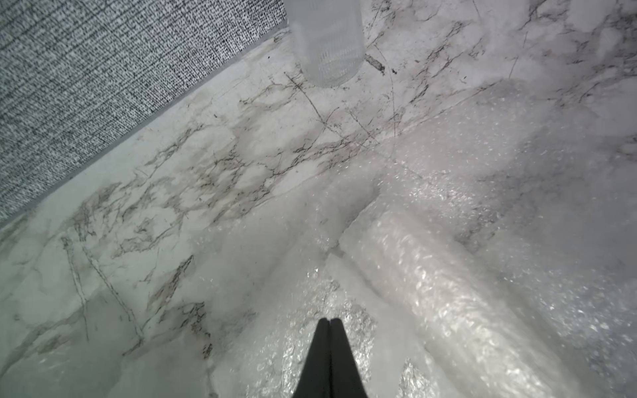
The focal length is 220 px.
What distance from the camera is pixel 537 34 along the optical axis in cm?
24.5

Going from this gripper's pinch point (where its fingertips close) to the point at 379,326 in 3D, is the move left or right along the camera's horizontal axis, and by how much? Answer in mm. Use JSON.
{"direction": "right", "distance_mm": 48}

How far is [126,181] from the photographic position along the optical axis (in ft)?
0.999

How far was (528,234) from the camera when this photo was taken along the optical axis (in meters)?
0.196

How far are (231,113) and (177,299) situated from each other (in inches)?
8.75

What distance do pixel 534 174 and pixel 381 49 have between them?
21.3 centimetres

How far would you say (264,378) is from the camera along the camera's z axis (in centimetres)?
20.7

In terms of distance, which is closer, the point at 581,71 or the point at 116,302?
the point at 581,71

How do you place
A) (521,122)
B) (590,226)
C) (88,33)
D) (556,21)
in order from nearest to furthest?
(590,226)
(521,122)
(556,21)
(88,33)

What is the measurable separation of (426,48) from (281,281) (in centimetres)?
30.2

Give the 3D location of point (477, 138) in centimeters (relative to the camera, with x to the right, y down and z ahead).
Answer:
(15.4, -6.2, 22.7)

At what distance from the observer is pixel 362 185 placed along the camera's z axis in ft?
0.779

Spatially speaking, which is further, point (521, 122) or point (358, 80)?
point (358, 80)

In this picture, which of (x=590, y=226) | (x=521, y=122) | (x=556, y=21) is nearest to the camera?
(x=590, y=226)

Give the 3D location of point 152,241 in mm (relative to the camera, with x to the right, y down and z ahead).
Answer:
(-211, 45, 271)

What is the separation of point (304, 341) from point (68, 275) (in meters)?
0.315

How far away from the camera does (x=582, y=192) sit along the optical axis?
0.197 meters

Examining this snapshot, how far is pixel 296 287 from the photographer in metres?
0.223

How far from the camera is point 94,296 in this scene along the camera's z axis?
0.872 feet

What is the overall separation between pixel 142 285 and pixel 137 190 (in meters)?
0.118

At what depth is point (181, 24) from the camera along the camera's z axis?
0.311 m

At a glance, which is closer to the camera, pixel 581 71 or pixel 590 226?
pixel 590 226

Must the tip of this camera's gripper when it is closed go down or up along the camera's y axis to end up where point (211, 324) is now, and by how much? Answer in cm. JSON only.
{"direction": "down", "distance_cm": 6.7}

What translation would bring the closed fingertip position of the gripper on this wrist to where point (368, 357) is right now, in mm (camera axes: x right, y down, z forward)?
(37, 77, 100)

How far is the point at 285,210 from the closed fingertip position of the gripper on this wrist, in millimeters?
165

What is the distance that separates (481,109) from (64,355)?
1.726 feet

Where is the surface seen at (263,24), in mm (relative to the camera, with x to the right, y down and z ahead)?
(-95, -255, 340)
